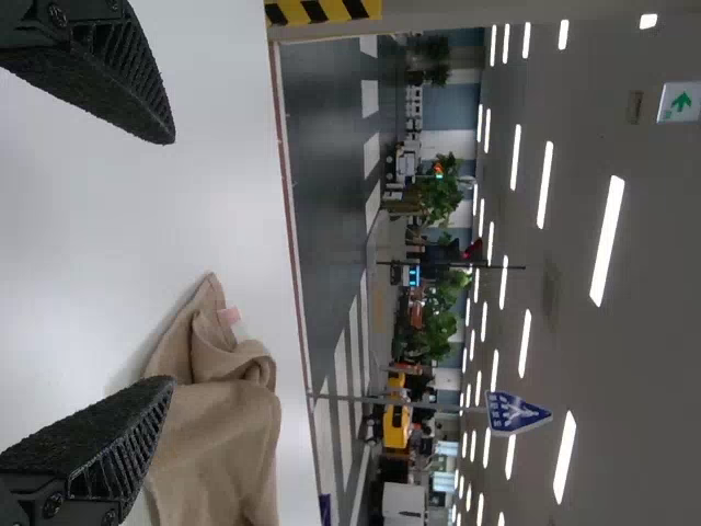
[request] Find the depth of the surface at (520, 427). Use m.
[reply] 3.30
[request] Find the depth of the surface at (403, 413). Use m.
[reply] 7.41
[request] Find the depth of the surface at (210, 217). Use m.
[reply] 0.47
[request] Find the depth of the surface at (37, 107). Use m.
[reply] 0.26
